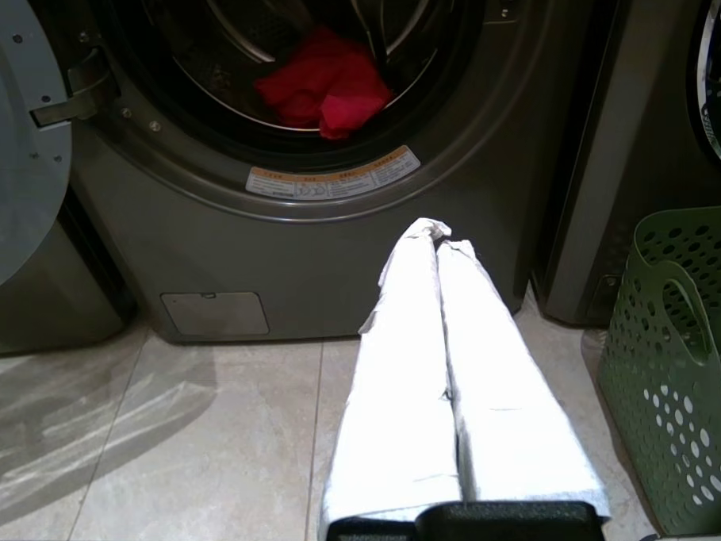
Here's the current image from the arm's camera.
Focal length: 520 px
### Let me know the depth of the spot at column 116, row 115.
64.6 cm

### Please estimate how far the spot at column 162, row 501 lies from the spot at column 102, row 98.
54.7 cm

### Can you tell me which is farther away, the spot at column 162, row 501 or the spot at column 105, row 338?
the spot at column 105, row 338

### Which one is deeper in the image, the spot at column 646, row 256 or the spot at column 657, row 381?
the spot at column 646, row 256

### Tell me if the spot at column 276, row 235 is nearer to the camera than 40 cm. Answer yes or no.
no

### How far off is the spot at column 116, row 115 from the spot at column 646, row 256?
72.2 cm

### Find the depth of the spot at column 102, row 98.
60.6 cm

### Roughly how far is the spot at column 105, row 338 from the spot at column 657, row 381 in the actual scene?
88.2 cm

